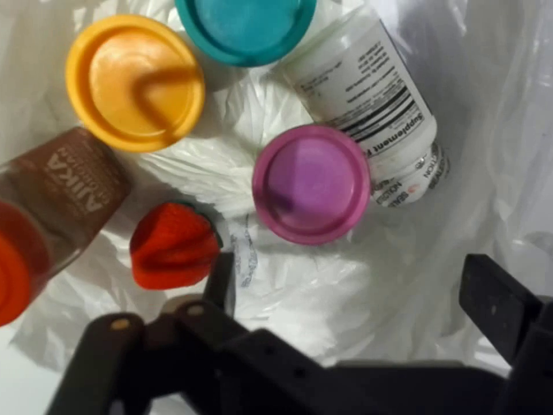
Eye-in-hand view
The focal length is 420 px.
Depth-wise, of pixel (476, 278) and pixel (128, 185), the nearer is pixel (476, 278).
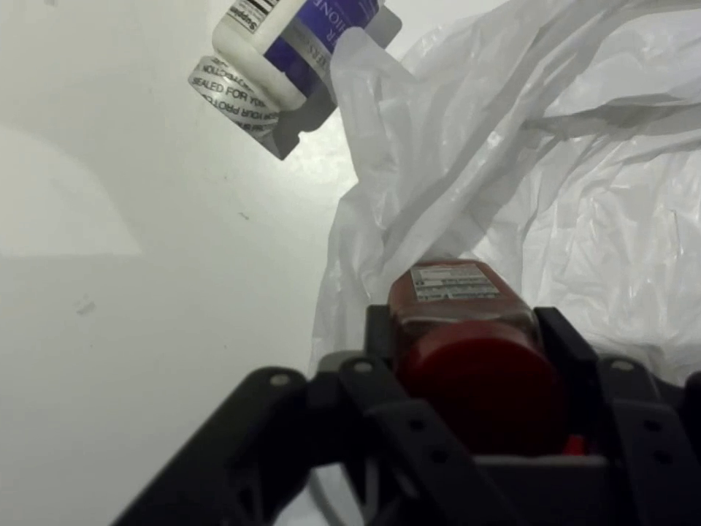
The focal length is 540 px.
Depth-wise, of pixel (53, 317) and pixel (560, 378), the nearer is pixel (560, 378).
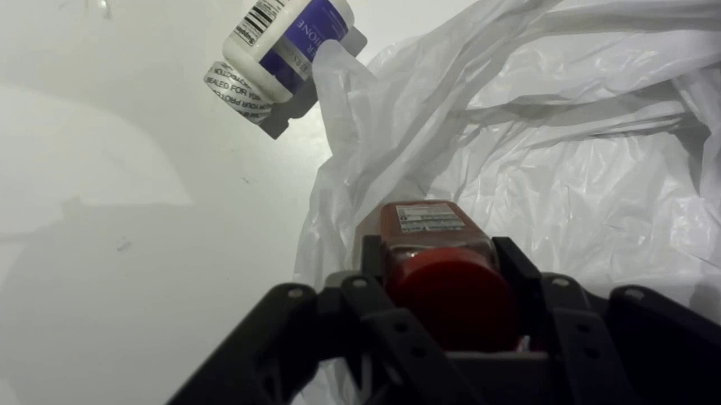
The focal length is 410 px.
Depth-wise, of pixel (163, 318) and pixel (606, 383), the nearer is pixel (606, 383).
